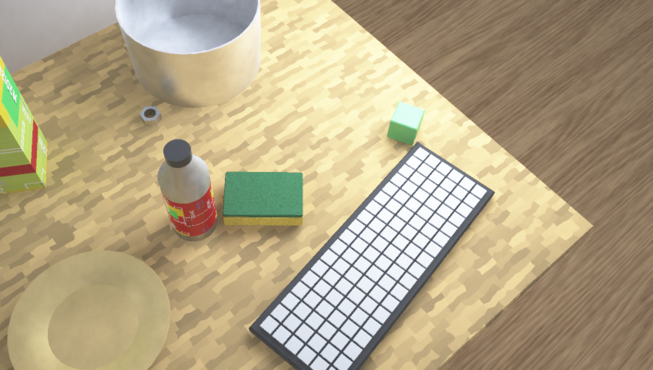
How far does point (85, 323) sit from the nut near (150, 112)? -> 12.5 inches
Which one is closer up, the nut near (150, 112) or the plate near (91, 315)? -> the plate
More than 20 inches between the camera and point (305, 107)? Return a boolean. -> true
